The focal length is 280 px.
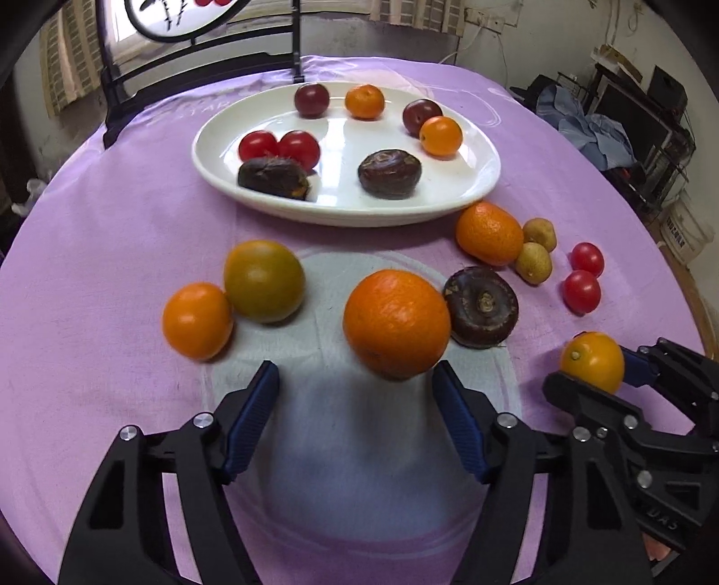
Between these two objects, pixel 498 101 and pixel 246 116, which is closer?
pixel 246 116

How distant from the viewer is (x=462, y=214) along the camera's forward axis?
14.8cm

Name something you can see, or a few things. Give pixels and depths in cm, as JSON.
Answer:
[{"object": "big orange", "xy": [396, 323], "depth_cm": 9.7}, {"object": "mandarin", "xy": [489, 233], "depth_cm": 13.9}, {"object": "small orange", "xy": [196, 321], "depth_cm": 10.4}, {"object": "green-ish citrus", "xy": [264, 279], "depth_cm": 11.2}]

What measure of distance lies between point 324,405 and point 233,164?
19.1 centimetres

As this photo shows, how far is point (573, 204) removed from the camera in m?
0.21

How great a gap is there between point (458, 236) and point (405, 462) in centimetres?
12.6

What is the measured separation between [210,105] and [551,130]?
0.55m

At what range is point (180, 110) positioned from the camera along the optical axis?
0.28m

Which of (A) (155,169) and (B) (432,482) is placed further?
(A) (155,169)

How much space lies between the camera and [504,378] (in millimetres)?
124

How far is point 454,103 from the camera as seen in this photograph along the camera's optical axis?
307 millimetres

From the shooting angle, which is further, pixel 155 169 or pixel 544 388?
pixel 155 169

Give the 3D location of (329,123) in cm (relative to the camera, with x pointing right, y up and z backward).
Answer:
(-2.6, 17.5, -24.1)

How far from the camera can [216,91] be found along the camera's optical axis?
0.32 m

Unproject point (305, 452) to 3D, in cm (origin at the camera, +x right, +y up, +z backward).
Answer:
(-2.1, -6.6, -10.3)

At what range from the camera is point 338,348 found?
0.424 feet

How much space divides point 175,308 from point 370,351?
0.282 ft

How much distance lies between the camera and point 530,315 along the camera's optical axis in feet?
0.47
